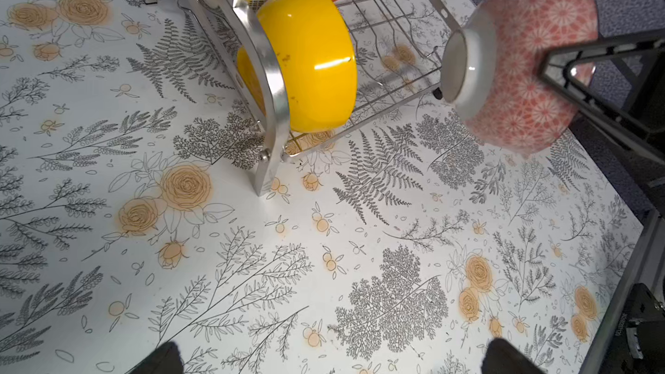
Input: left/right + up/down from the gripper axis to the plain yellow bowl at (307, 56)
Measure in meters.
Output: 0.015 m to the left, 0.061 m up
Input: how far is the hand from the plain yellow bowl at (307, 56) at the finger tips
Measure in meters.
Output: 0.176 m
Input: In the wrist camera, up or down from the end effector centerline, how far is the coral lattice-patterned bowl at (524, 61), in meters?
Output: 0.063 m up
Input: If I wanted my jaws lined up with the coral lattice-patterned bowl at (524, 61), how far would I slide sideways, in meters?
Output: 0.111 m to the right
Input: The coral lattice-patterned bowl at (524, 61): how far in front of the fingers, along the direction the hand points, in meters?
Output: 0.125 m
